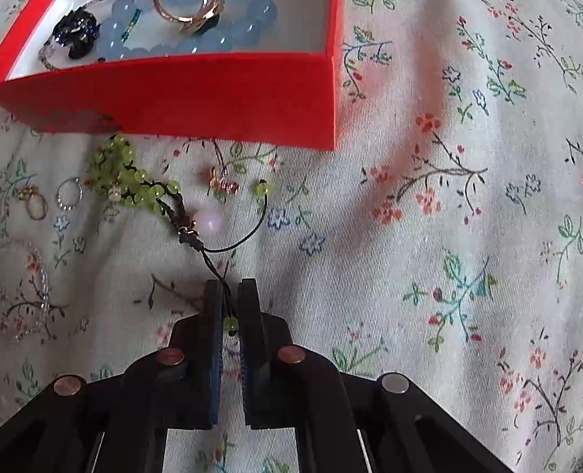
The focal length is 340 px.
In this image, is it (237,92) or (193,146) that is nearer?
(237,92)

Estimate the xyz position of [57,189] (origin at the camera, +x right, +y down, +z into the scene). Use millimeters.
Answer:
(-129, -24, 151)

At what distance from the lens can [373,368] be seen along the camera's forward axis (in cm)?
11.6

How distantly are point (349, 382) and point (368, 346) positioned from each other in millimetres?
43

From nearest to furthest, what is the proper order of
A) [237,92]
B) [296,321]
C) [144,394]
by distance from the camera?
[144,394] < [237,92] < [296,321]

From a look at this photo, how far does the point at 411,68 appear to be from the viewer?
14.0 cm

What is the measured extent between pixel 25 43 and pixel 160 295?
0.549ft

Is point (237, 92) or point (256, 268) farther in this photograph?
point (256, 268)

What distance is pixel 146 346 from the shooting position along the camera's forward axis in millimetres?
120

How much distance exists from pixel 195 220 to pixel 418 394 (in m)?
0.10

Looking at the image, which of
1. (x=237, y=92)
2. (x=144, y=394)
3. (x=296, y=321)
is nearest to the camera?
(x=144, y=394)

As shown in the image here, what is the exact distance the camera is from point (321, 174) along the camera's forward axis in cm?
13.5

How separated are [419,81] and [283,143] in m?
0.07

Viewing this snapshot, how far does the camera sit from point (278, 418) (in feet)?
0.23

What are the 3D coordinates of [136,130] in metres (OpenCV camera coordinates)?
(-0.074, -0.051, 0.142)

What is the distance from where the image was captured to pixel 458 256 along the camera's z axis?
12.4 centimetres

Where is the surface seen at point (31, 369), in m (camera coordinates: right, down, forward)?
(-0.131, 0.076, 0.127)

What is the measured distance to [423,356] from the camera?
0.384 ft

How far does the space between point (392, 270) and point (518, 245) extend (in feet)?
0.20

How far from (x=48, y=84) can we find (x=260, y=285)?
12.3 centimetres

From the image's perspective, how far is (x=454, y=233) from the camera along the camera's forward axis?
12.5cm

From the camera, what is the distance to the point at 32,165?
6.06 inches
